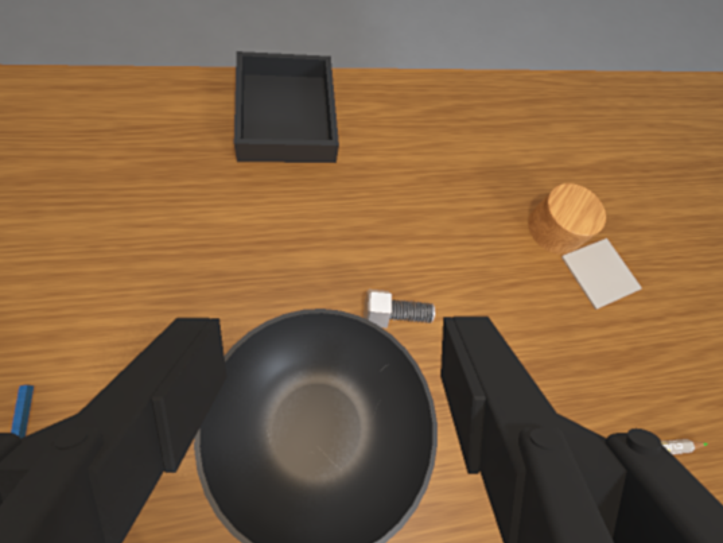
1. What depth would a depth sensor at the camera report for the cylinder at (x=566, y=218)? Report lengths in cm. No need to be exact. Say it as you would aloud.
thirty-six centimetres
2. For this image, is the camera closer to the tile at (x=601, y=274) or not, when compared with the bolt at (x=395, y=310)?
no
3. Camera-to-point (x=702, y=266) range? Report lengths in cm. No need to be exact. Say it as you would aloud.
forty-one centimetres
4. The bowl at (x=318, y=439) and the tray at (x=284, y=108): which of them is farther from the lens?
the tray
